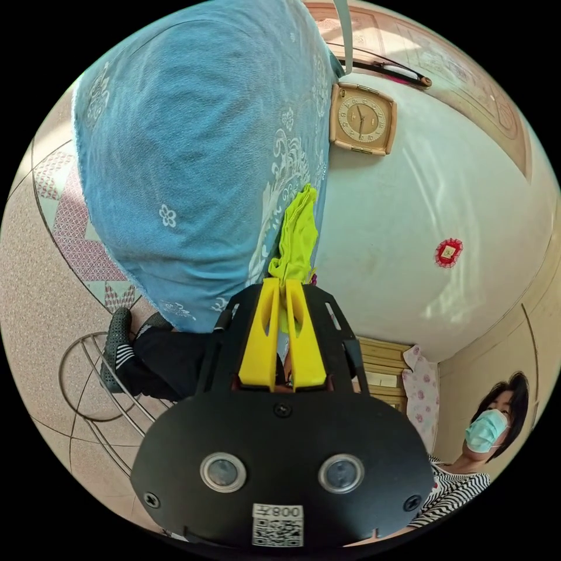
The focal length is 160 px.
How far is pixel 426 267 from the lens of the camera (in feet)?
5.682

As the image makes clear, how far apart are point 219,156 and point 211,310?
33.8cm

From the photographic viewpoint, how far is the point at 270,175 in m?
0.291

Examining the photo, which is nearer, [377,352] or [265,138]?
[265,138]

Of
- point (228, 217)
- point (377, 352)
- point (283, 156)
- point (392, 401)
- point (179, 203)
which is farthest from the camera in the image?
point (377, 352)

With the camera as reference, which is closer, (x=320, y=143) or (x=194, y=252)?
(x=194, y=252)

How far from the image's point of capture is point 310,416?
0.045 m

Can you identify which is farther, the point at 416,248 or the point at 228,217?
the point at 416,248

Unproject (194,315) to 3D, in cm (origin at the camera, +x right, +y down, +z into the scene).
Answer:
(-26.3, 9.7, 45.0)

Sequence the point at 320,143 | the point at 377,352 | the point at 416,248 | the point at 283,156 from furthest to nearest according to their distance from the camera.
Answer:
the point at 377,352 > the point at 416,248 > the point at 320,143 > the point at 283,156

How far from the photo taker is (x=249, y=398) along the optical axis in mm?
50

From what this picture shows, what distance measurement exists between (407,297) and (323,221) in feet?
6.093

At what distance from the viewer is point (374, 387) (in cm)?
255.7

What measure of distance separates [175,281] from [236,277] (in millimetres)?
167

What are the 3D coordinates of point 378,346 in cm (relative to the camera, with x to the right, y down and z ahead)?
(214.0, 137.2, 308.3)

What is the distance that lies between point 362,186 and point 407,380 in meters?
3.589

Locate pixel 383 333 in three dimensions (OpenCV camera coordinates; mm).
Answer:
(2214, 1069, 3041)

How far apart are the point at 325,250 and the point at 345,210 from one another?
2.043 ft

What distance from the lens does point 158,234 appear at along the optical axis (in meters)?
0.212

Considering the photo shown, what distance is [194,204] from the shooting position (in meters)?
0.187

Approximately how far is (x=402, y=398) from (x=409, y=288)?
2.288m

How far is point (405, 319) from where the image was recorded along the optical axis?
2535 millimetres

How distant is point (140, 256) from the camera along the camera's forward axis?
10.93 inches
